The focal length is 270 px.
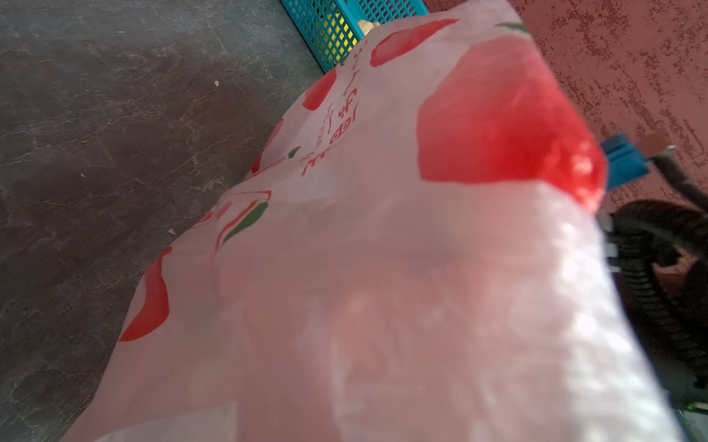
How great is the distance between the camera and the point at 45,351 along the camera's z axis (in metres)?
0.179

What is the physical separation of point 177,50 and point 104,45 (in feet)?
0.224

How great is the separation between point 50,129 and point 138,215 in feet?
0.306

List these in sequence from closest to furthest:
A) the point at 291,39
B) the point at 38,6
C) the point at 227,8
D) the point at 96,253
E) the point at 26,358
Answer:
the point at 26,358, the point at 96,253, the point at 38,6, the point at 227,8, the point at 291,39

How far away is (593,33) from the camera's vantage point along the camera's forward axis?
477 millimetres

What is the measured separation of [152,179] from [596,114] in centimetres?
69.4

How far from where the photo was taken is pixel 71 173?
0.213 metres

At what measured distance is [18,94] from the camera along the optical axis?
206 mm

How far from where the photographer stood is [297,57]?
1.385 feet

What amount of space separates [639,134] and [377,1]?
1.697 ft

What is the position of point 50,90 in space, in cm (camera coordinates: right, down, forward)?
(-26.4, -10.6, 22.0)

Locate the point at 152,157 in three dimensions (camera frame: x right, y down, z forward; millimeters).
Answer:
(-196, -58, 254)

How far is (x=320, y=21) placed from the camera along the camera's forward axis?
393 mm

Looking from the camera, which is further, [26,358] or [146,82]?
[146,82]

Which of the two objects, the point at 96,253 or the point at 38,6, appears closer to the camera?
the point at 96,253

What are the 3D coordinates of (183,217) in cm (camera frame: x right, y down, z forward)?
(-16.5, -0.4, 25.5)

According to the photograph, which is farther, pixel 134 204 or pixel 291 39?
pixel 291 39

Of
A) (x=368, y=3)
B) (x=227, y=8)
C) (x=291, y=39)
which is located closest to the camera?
(x=227, y=8)

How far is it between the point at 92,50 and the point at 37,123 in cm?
9.1

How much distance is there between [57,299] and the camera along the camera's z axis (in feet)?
0.620

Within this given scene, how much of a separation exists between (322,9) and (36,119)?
13.43 inches

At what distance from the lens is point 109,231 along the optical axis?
21.8 centimetres

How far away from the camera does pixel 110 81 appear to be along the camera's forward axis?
0.822ft
